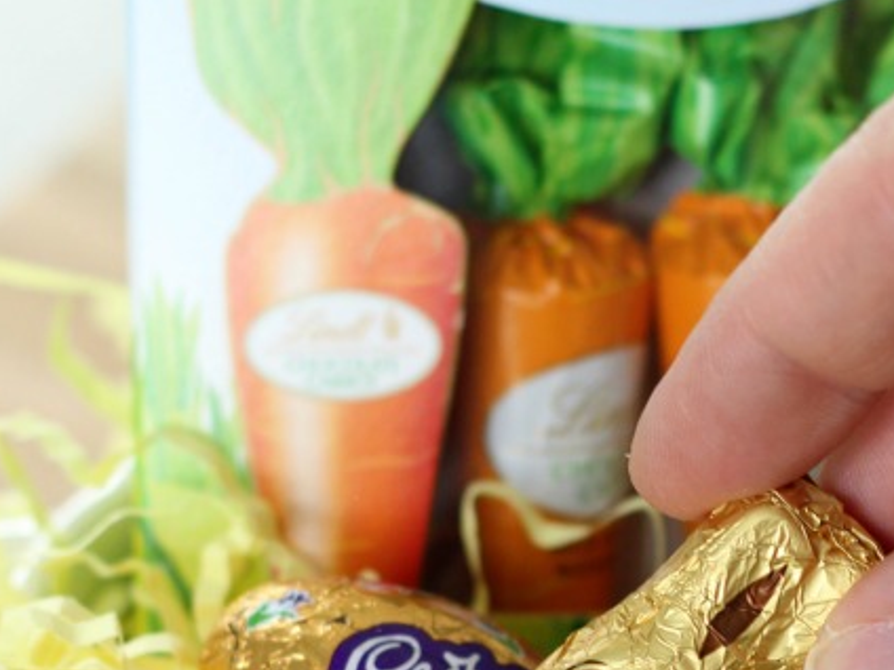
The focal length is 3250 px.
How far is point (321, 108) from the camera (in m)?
0.400
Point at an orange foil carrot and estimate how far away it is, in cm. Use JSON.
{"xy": [557, 291], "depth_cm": 40.6}
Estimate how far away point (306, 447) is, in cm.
40.6
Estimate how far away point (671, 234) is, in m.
0.409
